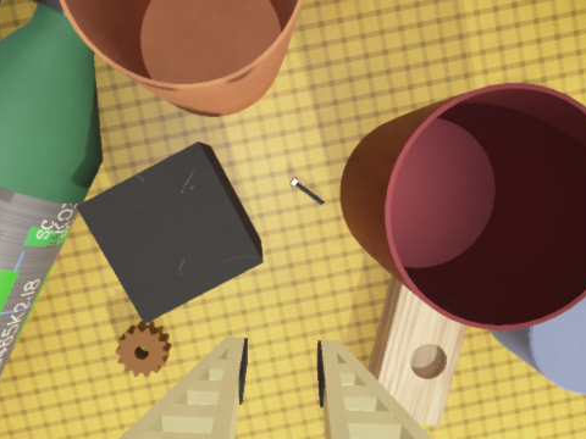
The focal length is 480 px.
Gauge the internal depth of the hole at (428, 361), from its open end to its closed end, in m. 0.013
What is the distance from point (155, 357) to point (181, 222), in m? 0.087
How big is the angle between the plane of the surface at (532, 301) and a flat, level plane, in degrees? 90
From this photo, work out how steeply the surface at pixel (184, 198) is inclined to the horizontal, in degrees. 0
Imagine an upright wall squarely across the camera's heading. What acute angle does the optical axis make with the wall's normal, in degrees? 82
